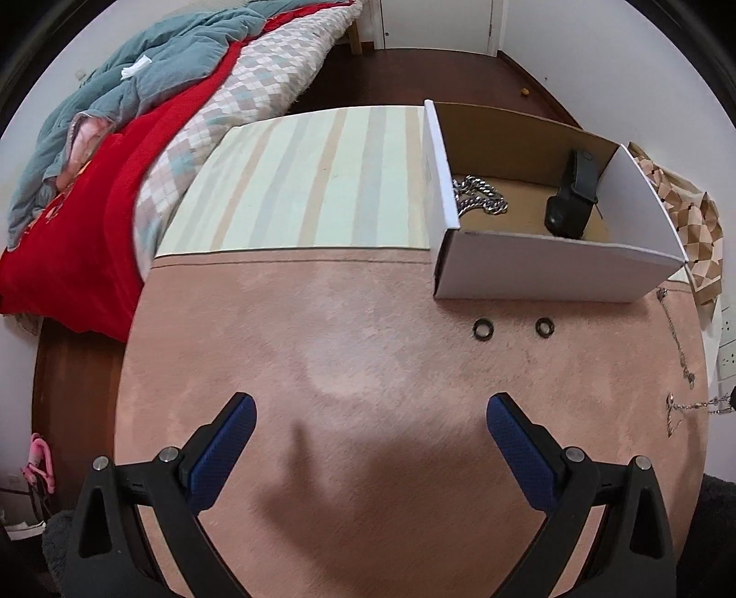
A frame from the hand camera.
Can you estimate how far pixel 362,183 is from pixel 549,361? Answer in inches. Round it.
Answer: 8 in.
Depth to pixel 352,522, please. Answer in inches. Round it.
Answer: 5 in.
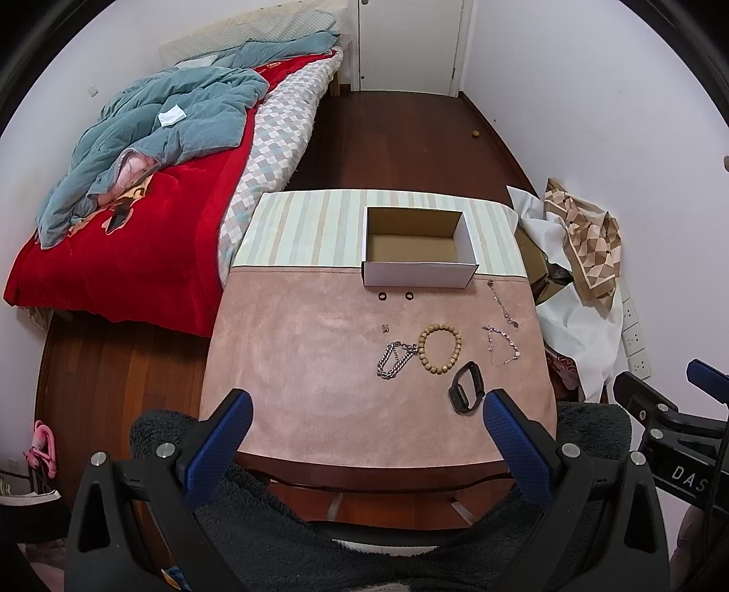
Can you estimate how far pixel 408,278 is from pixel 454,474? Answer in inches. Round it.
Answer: 12 in.
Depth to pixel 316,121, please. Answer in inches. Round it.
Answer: 62 in.
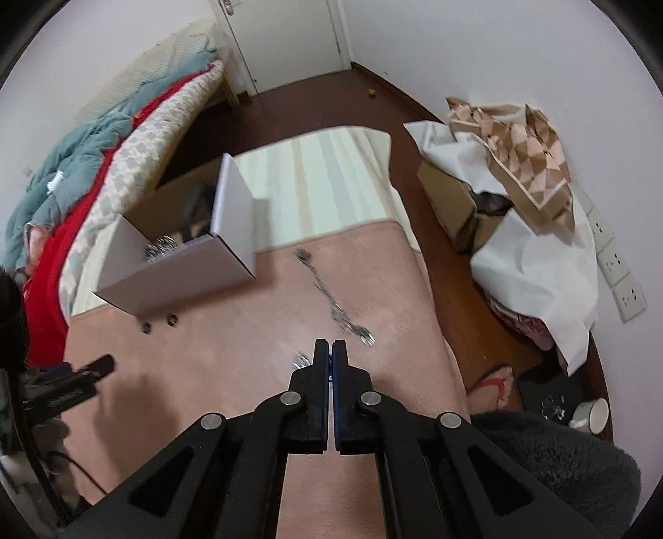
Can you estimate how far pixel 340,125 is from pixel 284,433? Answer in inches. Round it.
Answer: 55 in.
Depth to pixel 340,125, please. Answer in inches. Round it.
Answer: 46 in.
